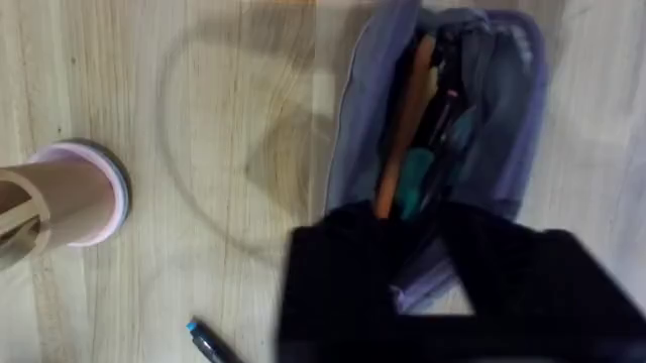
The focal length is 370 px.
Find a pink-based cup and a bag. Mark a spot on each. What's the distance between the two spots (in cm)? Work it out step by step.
Pink-based cup: at (71, 192), depth ≈ 23.8 cm
Bag: at (510, 111), depth ≈ 18.3 cm
Difference across the image ≈ 25.9 cm
Depth difference = 23.8 - 18.3 = 5.5 cm
Distance = sqrt(difference across the image^2 + depth difference^2) = sqrt(25.9^2 + 5.5^2) = 26.5 cm
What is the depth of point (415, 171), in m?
0.232
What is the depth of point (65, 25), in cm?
26.6
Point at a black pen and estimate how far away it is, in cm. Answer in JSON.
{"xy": [444, 96], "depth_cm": 23.0}
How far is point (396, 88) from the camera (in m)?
0.224
